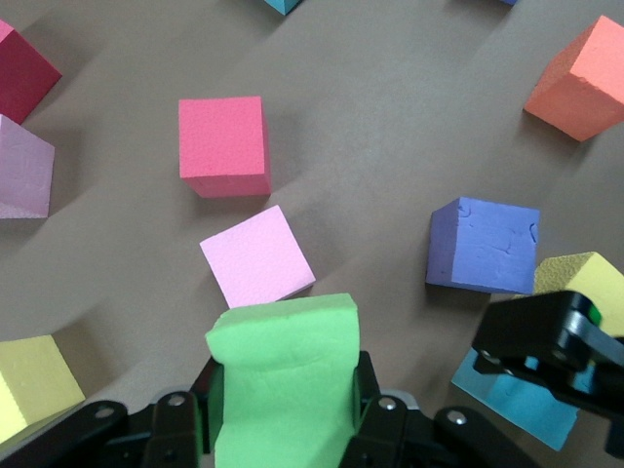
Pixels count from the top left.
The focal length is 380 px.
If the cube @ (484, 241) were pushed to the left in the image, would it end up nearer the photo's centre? Yes.
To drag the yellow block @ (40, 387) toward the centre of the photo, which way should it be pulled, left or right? Right.
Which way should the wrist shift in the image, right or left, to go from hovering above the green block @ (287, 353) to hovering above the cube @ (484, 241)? Right.
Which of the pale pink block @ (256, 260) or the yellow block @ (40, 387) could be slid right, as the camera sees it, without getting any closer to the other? The pale pink block.
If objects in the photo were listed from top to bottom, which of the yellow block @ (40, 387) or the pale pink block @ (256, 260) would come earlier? The pale pink block.
